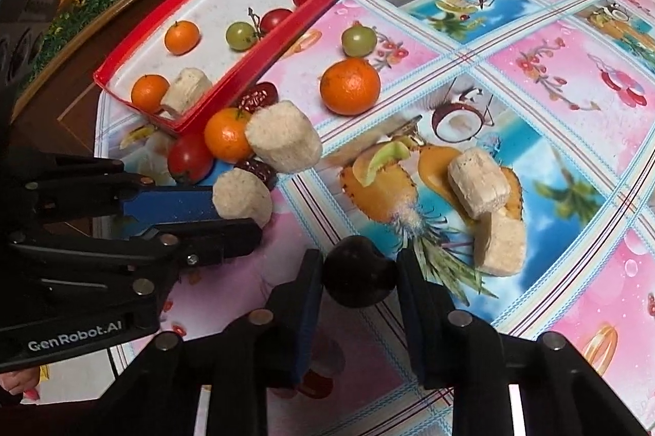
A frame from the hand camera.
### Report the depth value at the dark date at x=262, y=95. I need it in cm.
about 19.4 cm

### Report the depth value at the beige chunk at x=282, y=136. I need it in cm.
about 15.8 cm

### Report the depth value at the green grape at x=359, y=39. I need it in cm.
about 20.6 cm

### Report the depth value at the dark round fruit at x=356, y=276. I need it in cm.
about 10.8 cm

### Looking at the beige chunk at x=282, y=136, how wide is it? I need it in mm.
about 33 mm

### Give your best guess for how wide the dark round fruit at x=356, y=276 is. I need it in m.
about 0.026 m

